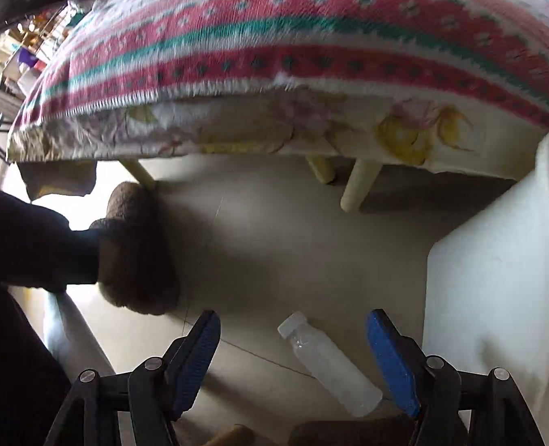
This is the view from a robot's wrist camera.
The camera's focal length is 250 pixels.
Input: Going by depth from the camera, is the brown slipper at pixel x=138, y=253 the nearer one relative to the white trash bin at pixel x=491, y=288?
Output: no
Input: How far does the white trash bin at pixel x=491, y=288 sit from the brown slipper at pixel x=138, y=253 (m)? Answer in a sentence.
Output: The 3D distance between the brown slipper at pixel x=138, y=253 and the white trash bin at pixel x=491, y=288 comes to 0.425m.
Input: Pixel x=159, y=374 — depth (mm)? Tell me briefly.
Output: Pixel x=159, y=374 is at a depth of 60mm.
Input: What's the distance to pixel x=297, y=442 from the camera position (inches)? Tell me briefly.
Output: The depth of pixel x=297, y=442 is 10.1in.
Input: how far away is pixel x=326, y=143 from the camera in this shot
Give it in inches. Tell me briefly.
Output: Pixel x=326, y=143 is at a depth of 5.1in.
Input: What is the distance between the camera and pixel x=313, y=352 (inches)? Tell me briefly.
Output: Pixel x=313, y=352 lies at roughly 12.2in from the camera.
